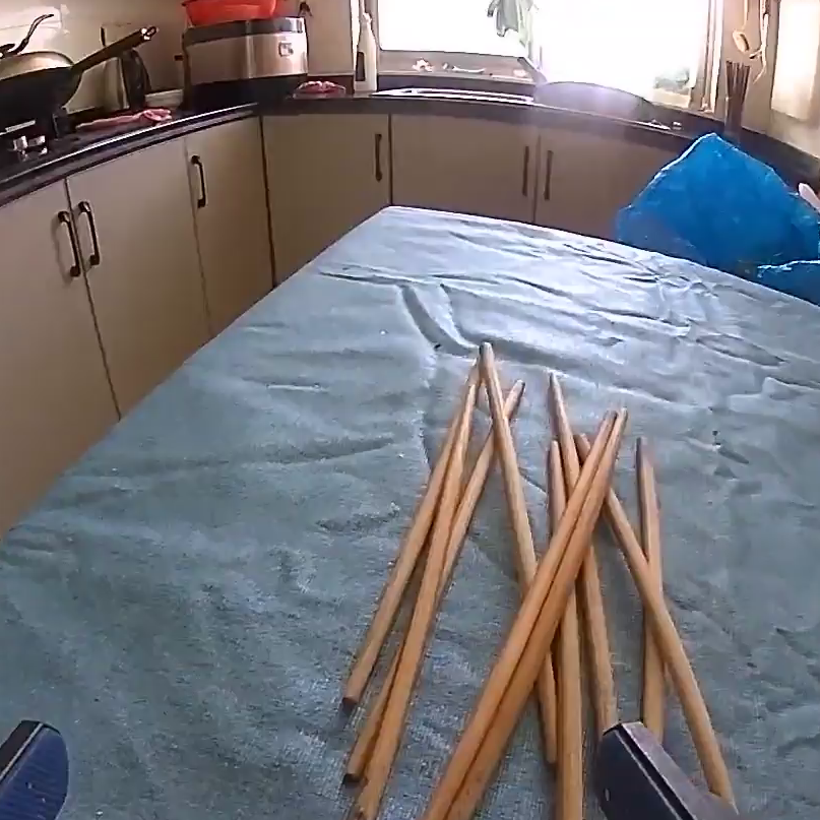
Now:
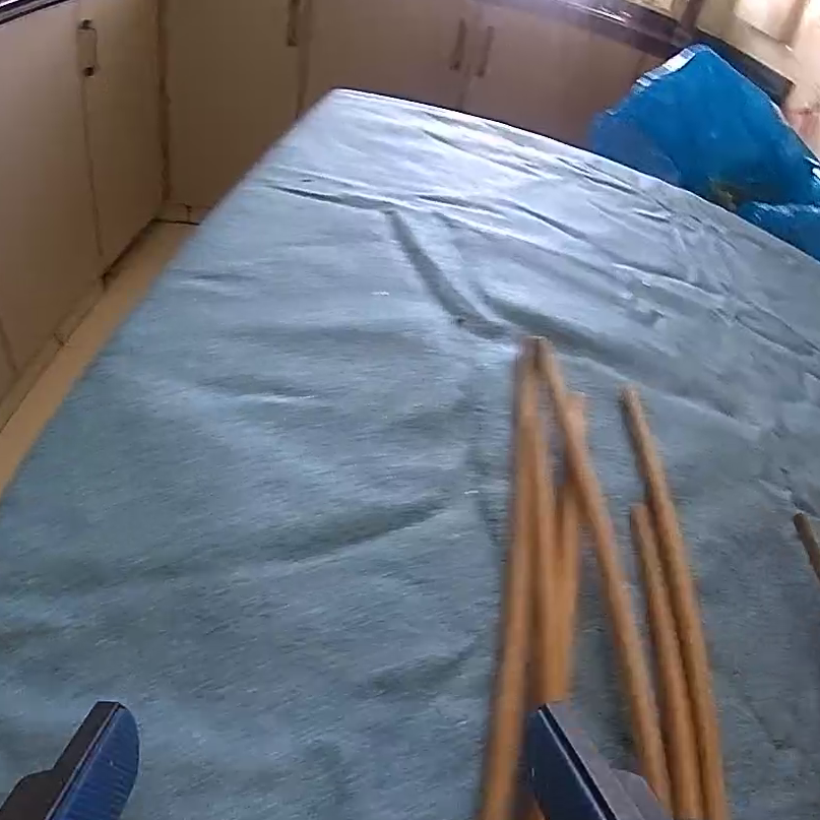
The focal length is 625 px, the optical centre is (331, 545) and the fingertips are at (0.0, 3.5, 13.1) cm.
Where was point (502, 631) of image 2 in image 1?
[420, 504]
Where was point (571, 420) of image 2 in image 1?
[498, 392]
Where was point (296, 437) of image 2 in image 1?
[301, 405]
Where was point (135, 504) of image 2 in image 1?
[188, 433]
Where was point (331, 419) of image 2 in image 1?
[328, 397]
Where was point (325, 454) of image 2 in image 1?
[320, 414]
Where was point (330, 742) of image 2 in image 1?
[284, 550]
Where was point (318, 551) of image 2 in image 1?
[301, 459]
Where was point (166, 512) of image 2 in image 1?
[208, 437]
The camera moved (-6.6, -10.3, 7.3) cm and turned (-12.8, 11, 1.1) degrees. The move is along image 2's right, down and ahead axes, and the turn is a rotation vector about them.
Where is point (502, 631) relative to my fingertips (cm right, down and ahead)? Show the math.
Match in image 1: (420, 504)
Lens distortion: small
Corrected for the turn = (420, 504) rotated by (12.8, -11, -1.1) degrees = (298, 359)
Shift in y = 359 - 631 = -272 px
Pixels from centre = 359 - 545 = -186 px
Depth = (focal length * move down - pixels from centre * move ahead) / shift = (625 * (-10.3) - (-186) * 7.3) / (-272) = (-6437.5 - (-1357.8)) / (-272) = -5079.7 / (-272) = 18.7 cm
Right of the camera ≈ 5.3 cm
Down from the camera ≈ 2.7 cm
Offset = (right, down, depth) - fingertips = (5.3, 2.7, 18.7) - (0.0, 3.5, 13.1) = (5.3, -0.8, 5.6) cm
Between the fingers? no
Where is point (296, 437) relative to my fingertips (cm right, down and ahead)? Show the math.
Match in image 1: (301, 405)
Lens distortion: small
Corrected for the turn = (301, 405) rotated by (12.8, -11, -1.1) degrees = (165, 242)
Shift in y = 242 - 437 = -195 px
Pixels from centre = 242 - 545 = -303 px
Depth = (focal length * move down - pixels from centre * move ahead) / shift = (625 * (-10.3) - (-303) * 7.3) / (-195) = (-6437.5 - (-2211.9)) / (-195) = -4225.6 / (-195) = 21.7 cm
Right of the camera = (x - centre x) * depth / focal length = (296 - 331) * 21.7 / 625 = -1.2 cm
Down from the camera = (y - centre y) * depth / focal length = (437 - 545) * 21.7 / 625 = -3.7 cm
Offset = (right, down, depth) - fingertips = (-1.2, -3.7, 21.7) - (0.0, 3.5, 13.1) = (-1.2, -7.2, 8.6) cm
Between the fingers? no
